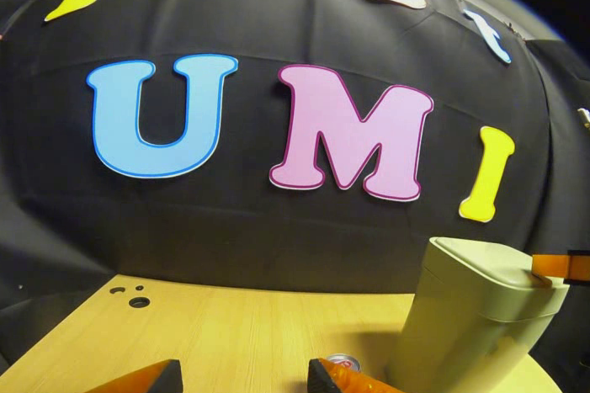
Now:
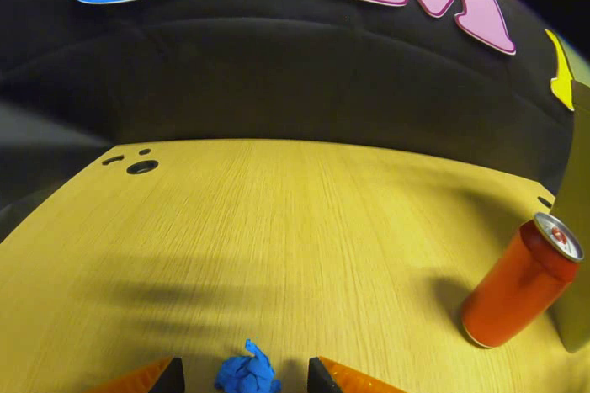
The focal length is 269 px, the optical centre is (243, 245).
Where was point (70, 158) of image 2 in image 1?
[83, 277]
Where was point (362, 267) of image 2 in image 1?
[256, 373]
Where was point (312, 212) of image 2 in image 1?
[236, 343]
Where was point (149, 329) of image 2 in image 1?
out of view
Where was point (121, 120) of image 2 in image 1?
[122, 257]
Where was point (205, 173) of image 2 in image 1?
[179, 312]
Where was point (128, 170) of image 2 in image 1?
[129, 302]
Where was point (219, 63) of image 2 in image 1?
[192, 238]
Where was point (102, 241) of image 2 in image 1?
[120, 349]
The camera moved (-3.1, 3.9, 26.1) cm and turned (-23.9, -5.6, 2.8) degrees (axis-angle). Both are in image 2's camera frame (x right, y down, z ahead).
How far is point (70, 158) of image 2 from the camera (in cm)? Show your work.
Match in image 1: (83, 277)
Lens distortion: too large to triangulate
Estimated depth: about 45.1 cm
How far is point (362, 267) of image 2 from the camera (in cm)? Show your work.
Match in image 1: (256, 373)
Lens distortion: too large to triangulate
Estimated depth: about 22.5 cm
